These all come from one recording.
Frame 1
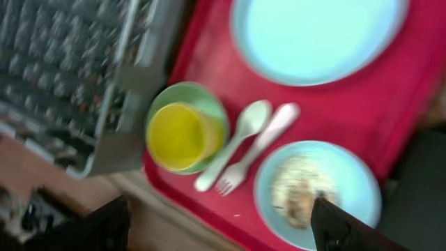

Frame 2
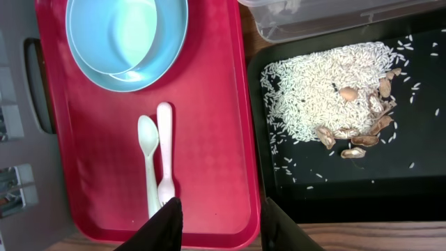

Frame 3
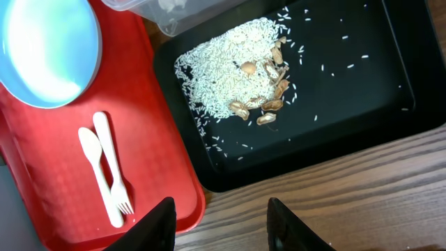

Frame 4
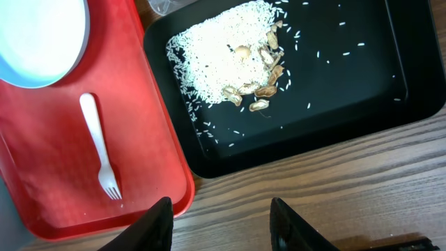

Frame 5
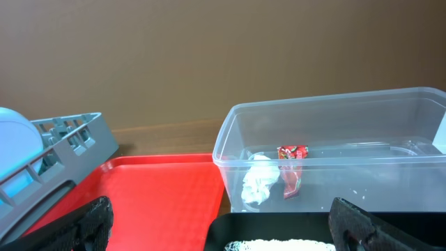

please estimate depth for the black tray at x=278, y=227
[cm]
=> approximately 26.8cm
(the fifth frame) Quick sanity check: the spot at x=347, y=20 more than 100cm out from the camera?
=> no
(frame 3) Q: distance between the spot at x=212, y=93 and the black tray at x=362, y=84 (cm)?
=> approximately 17.5cm
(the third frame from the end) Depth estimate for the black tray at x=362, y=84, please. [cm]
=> approximately 25.5cm
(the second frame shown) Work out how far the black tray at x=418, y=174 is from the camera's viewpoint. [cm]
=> approximately 23.6cm
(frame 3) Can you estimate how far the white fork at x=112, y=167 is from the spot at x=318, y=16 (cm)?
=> approximately 33.7cm
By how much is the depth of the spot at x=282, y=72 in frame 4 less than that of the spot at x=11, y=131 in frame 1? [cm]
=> 9.2cm
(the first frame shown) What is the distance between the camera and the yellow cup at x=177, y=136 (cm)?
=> approximately 28.3cm
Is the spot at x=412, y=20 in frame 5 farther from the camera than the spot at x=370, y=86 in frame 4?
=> yes
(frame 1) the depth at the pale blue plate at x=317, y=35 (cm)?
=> approximately 27.9cm
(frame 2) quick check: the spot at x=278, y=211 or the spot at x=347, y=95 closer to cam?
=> the spot at x=278, y=211
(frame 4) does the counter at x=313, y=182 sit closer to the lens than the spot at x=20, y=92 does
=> yes
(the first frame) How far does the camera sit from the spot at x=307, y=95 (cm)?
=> approximately 28.6cm
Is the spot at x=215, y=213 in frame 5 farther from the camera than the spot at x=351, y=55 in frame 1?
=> yes
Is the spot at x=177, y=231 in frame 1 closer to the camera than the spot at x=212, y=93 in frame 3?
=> no
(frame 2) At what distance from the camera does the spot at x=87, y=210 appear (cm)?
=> approximately 36.5cm
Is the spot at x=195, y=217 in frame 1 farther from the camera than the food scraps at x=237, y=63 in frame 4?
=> yes
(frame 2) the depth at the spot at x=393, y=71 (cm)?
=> approximately 23.1cm
